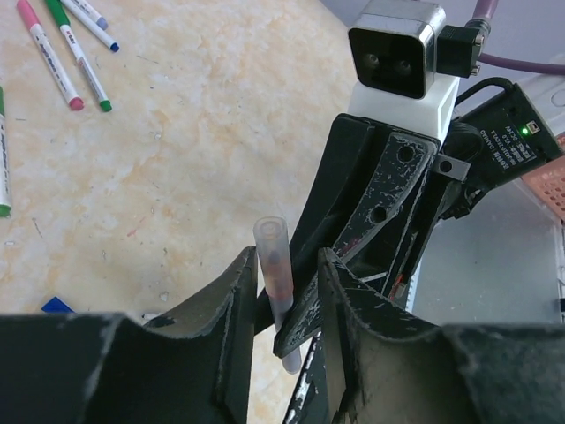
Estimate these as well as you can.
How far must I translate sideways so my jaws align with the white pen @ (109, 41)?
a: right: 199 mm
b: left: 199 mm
b
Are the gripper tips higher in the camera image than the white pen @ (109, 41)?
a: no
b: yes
a
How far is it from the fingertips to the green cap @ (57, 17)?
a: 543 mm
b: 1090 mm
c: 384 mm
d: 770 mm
c
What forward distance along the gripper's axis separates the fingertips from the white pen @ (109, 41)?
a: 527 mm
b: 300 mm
b
